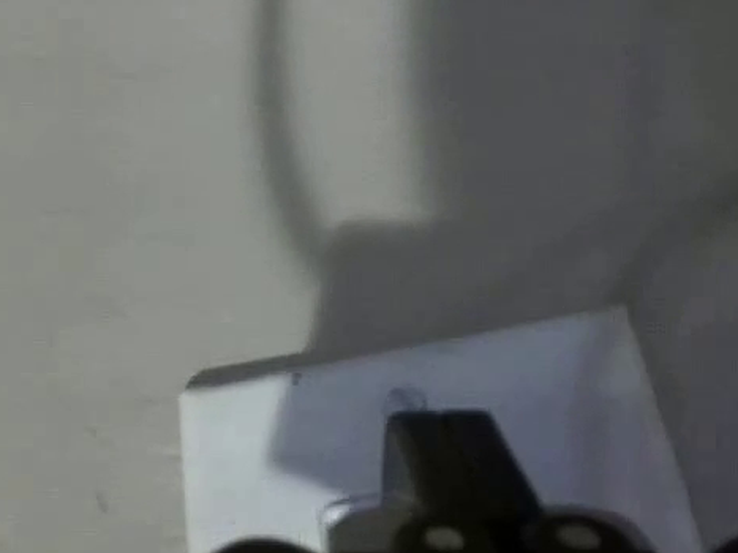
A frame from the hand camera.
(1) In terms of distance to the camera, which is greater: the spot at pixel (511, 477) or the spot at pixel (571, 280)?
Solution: the spot at pixel (571, 280)
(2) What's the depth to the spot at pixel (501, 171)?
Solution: ~0.227 m
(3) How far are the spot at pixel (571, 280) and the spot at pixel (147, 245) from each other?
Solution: ~0.082 m
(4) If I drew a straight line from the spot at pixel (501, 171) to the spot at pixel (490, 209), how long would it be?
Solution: ~0.009 m
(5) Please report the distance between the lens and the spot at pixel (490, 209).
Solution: ~0.223 m
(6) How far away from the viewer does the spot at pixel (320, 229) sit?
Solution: ~0.225 m
